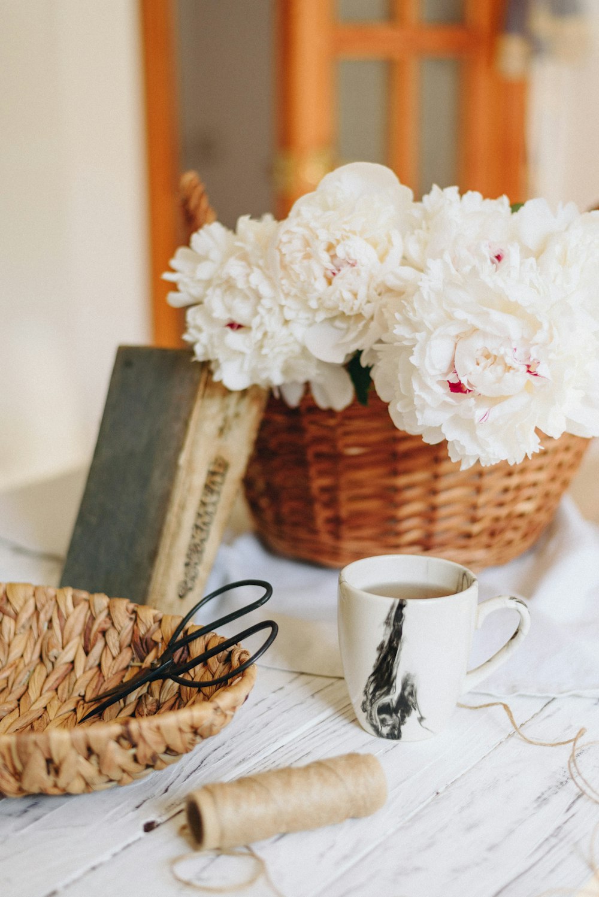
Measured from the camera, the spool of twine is 25 inches away.
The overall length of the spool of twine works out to 4 inches.
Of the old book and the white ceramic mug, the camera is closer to the white ceramic mug.
